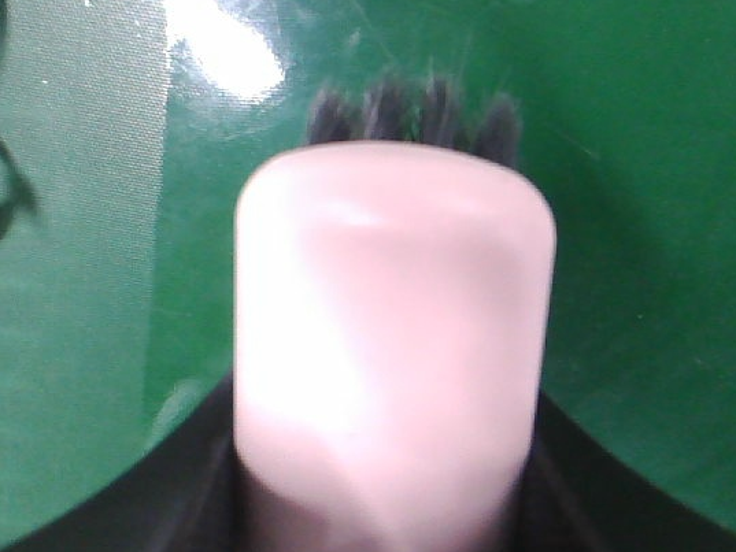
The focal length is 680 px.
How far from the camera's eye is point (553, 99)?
204 mm

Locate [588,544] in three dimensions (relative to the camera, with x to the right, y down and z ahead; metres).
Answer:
(0.025, 0.030, 0.078)

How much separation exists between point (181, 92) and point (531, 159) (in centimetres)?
11.2

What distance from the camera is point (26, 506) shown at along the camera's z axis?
10.57 inches

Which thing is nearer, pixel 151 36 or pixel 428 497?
pixel 428 497

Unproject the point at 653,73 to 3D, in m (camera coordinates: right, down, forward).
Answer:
(0.084, -0.060, 0.200)

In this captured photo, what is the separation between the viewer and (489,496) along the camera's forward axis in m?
0.09

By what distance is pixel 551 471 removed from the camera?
0.300ft

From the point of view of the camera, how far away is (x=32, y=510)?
0.27 meters

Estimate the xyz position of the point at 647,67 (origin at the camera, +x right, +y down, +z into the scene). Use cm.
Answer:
(8.3, -6.2, 19.9)

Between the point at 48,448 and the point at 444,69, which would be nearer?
the point at 444,69

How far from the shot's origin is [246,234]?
0.286ft

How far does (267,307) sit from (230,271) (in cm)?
15.6

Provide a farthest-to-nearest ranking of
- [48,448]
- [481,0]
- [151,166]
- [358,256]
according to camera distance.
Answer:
[48,448] > [151,166] > [481,0] > [358,256]

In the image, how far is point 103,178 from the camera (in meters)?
0.22

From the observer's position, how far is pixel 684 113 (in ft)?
0.66

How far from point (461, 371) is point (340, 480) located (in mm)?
20

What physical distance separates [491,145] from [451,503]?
0.440ft

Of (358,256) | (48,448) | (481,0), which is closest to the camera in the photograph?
(358,256)

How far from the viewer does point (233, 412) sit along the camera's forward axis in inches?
4.00

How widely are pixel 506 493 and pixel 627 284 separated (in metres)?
0.14

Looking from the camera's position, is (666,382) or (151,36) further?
(666,382)

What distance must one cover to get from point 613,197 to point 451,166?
0.463ft
